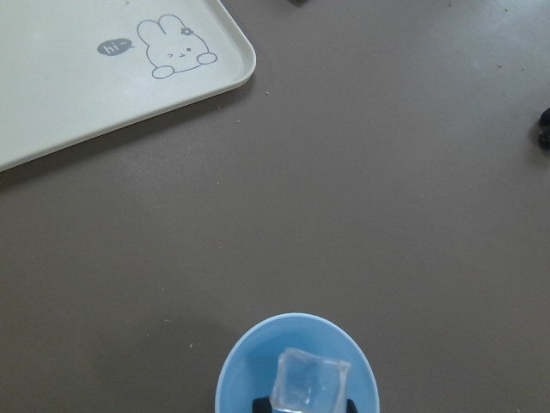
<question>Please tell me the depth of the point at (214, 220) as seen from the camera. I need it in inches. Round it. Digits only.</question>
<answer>12</answer>
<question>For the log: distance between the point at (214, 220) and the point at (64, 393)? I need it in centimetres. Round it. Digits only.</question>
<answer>14</answer>
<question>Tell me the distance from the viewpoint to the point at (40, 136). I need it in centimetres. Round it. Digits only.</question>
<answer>29</answer>
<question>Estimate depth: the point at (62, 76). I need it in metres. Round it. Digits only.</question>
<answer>0.31</answer>
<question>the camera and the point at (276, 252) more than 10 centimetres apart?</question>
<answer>yep</answer>
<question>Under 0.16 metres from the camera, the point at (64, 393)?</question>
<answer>nope</answer>
